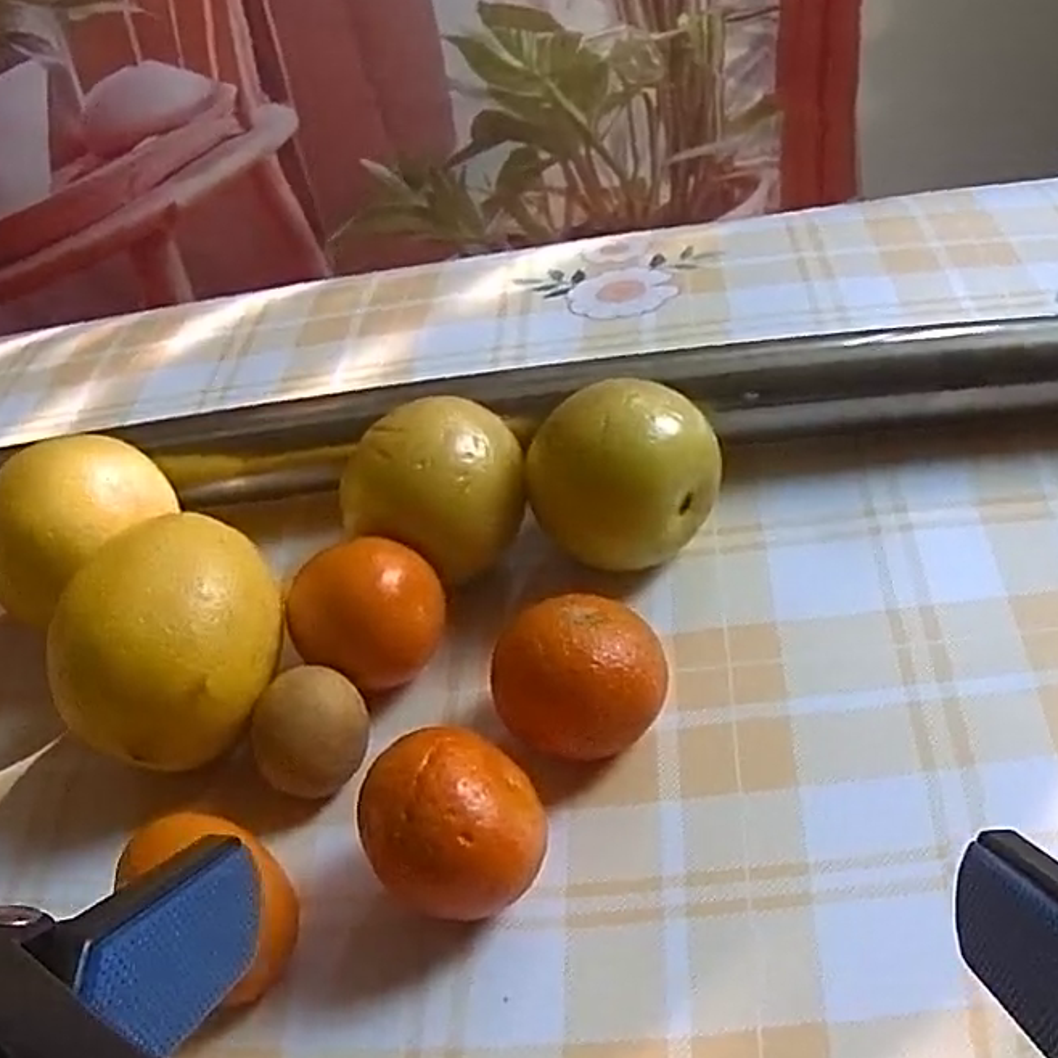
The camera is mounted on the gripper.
(1) Which one's nearer, the long metal pole or the mandarin at <454, 822>?
Solution: The mandarin.
(2) Is the width of the mandarin at <454, 822> above 2 cm?
Solution: Yep.
